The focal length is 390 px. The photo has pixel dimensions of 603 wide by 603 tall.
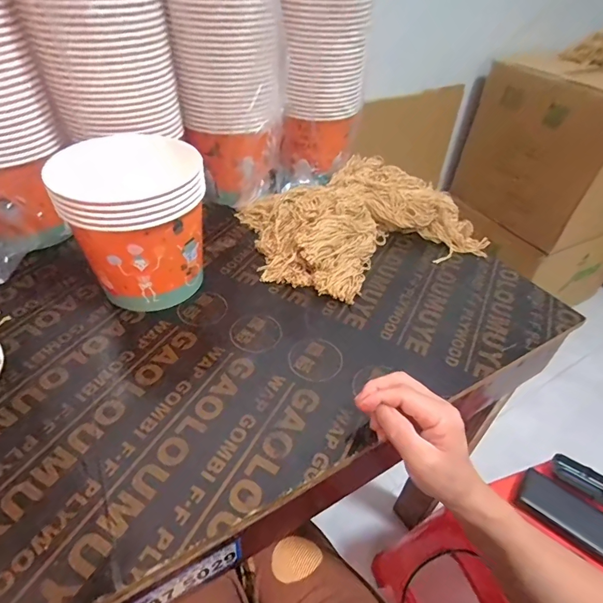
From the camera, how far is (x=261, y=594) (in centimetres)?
48.6

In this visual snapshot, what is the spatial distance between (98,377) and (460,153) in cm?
142.8

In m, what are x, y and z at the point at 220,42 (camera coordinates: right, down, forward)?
(-0.107, -0.343, 0.521)

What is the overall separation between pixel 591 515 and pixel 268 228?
0.695 meters

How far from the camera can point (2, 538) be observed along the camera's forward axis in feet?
1.027

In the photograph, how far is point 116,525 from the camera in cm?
32.2

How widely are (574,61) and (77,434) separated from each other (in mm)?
1366

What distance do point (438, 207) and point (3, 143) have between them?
61.3cm

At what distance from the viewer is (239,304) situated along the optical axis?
0.525 m

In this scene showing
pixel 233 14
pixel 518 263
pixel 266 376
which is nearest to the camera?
pixel 266 376

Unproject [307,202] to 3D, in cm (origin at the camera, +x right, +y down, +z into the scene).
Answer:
(1.0, -15.1, 60.4)

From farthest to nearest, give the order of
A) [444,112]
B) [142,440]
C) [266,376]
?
[444,112]
[266,376]
[142,440]

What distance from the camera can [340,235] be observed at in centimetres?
56.3

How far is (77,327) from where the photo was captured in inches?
18.98

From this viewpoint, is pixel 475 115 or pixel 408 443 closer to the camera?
pixel 408 443

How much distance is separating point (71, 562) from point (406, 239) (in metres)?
0.574

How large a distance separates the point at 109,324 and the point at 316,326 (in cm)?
25.6

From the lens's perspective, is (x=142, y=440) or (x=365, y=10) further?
(x=365, y=10)

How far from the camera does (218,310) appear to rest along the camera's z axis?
1.696ft

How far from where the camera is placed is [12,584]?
29.0 centimetres

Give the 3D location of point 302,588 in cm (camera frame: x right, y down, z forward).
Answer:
(0.1, 34.7, 47.6)

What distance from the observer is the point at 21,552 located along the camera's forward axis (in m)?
0.306

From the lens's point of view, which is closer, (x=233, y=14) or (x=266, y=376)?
(x=266, y=376)
